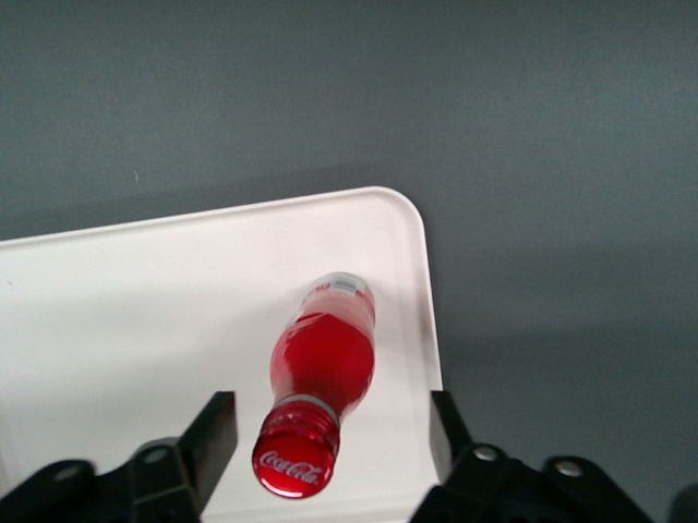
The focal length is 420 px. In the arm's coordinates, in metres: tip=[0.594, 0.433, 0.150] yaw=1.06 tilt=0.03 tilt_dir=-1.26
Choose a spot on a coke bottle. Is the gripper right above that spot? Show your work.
Coke bottle: at (322, 369)
Where the gripper would land: (327, 406)
Offset right in the image ~ -0.004 m
Offset up in the image ~ 0.006 m
Image right, in the arm's axes = (cos(yaw), sin(yaw)) = (cos(1.06), sin(1.06)) = (0.489, 0.872)
Image up, in the arm's axes = (-sin(yaw), cos(yaw)) = (-0.872, 0.489)
Move = offset right * image right + offset up * image up = -0.004 * (0.489, 0.872) + 0.006 * (-0.872, 0.489) = (-0.007, -0.001) m
New position = tip + move = (0.594, 0.433) + (-0.007, -0.001) = (0.587, 0.432) m
Length of the move = sqrt((-0.007)**2 + (-0.001)**2) = 0.007 m
Lined up (within 0.02 m)? 0.007 < 0.02, so yes
